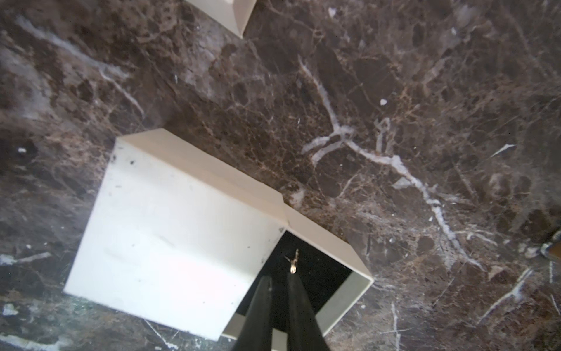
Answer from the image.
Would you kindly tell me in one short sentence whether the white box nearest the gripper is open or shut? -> The white box is partly open.
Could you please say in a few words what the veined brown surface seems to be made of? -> Marble or similar stone
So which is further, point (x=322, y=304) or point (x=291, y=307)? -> point (x=322, y=304)
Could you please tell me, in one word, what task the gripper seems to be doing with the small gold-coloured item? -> Grasping
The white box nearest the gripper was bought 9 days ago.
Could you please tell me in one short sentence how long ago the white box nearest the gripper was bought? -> It was bought 9 days ago.
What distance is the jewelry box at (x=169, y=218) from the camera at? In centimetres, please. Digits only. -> 8.7
